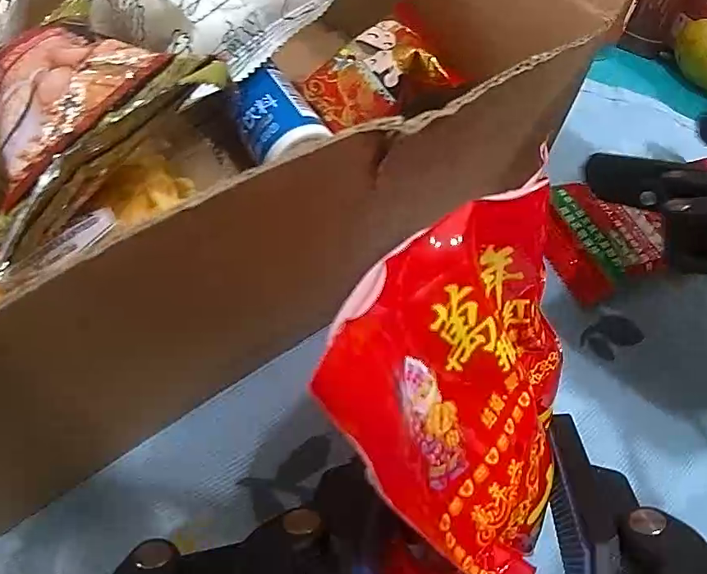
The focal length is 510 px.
(1) Is the point at x=536, y=486 less than 0.12 m from the camera? True or false?
Solution: true
(2) What distance separates the point at x=410, y=328 from the camera? No need to be exact.
Solution: The z-distance from the camera to the point at x=410, y=328 is 0.08 m.
(3) Tell me which of the point at x=452, y=171 and the point at x=485, y=309 is more distant from the lens.
Solution: Of the two, the point at x=452, y=171 and the point at x=485, y=309, the farther is the point at x=452, y=171.
